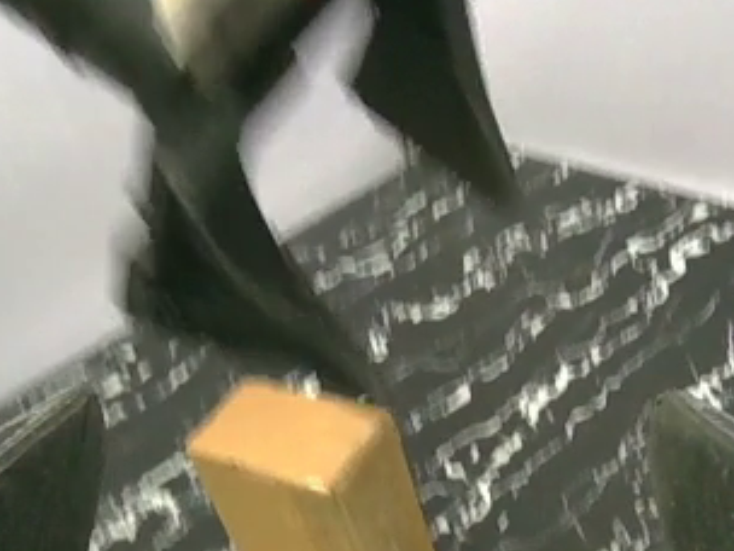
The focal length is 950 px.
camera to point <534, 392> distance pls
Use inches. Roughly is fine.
28
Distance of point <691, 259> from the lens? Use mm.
805
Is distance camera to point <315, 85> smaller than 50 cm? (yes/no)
no
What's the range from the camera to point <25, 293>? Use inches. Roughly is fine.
36
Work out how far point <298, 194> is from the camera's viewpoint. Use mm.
1091
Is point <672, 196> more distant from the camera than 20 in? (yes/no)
yes
